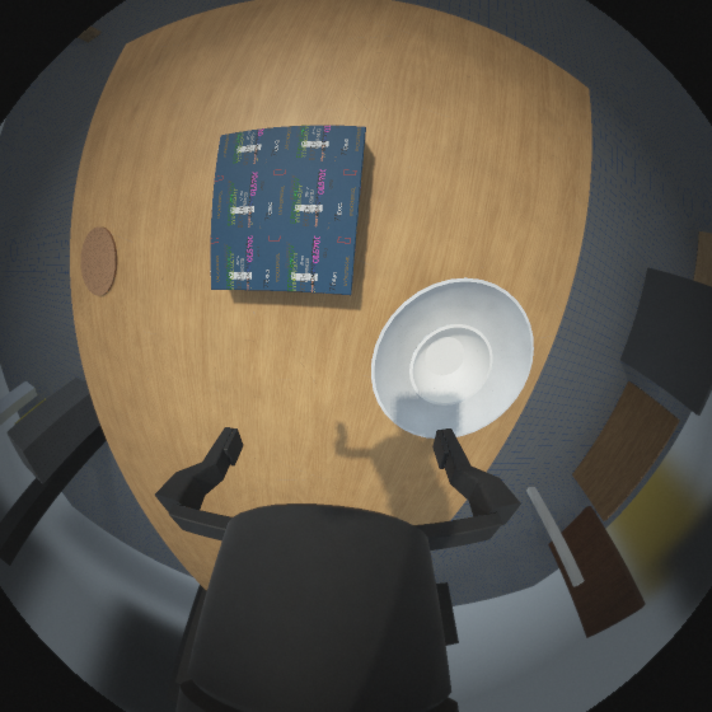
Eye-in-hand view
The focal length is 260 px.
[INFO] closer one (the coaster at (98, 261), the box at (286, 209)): the box
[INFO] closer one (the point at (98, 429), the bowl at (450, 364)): the bowl at (450, 364)
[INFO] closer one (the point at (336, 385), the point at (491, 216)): the point at (491, 216)
